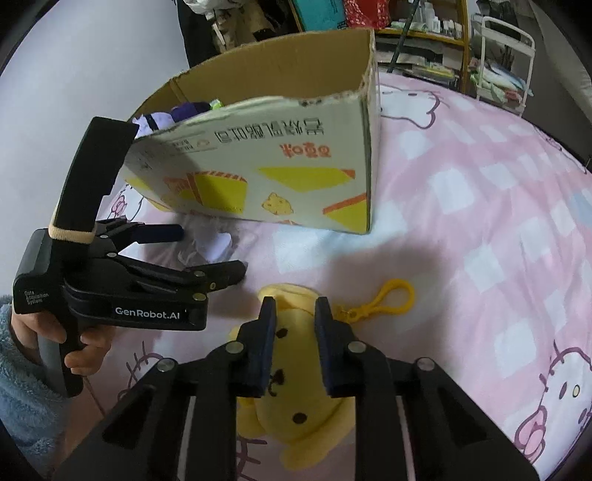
Input: At which pixel can you see any bag, and how far away, in inches?
Output: column 210, row 244, 7 inches
Input: From where the camera stands, is point column 239, row 207 or the box at pixel column 278, row 166 closer?
Output: the box at pixel column 278, row 166
Input: How far is point column 430, row 77 located from point column 320, row 103? Round it.
Output: ~39 inches
Input: At which pixel can you see a clip, and how far away, in inches?
Output: column 392, row 300, 5 inches
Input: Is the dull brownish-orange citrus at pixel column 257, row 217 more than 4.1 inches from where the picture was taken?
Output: not visible
Input: Depth check: which is nearer the camera, point column 325, row 104 or point column 344, row 273?
Output: point column 325, row 104
Input: Depth estimate for the bedspread at pixel column 481, row 221, please. Round it.
Output: ~5 inches
